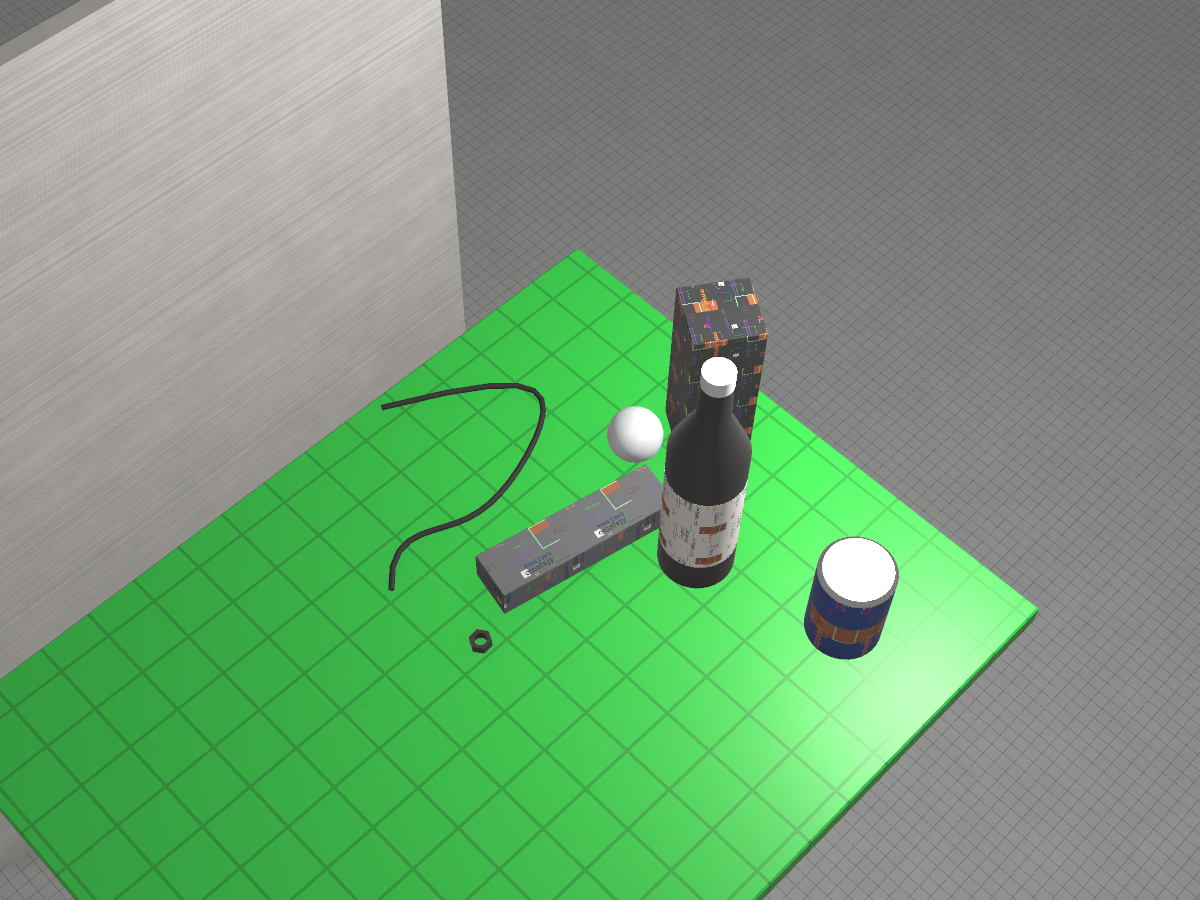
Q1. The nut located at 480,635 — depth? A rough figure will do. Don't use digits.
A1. One hundred sixty-one centimetres

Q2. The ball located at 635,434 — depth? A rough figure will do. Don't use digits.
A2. One hundred sixty-nine centimetres

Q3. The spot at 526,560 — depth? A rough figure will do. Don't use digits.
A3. One hundred sixty-two centimetres

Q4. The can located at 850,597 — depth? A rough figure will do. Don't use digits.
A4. One hundred fifty-two centimetres

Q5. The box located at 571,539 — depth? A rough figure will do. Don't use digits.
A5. One hundred sixty-four centimetres

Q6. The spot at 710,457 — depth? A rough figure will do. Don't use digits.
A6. One hundred forty-eight centimetres

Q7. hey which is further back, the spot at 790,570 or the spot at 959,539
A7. The spot at 959,539

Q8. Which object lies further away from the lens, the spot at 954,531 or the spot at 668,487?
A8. The spot at 954,531

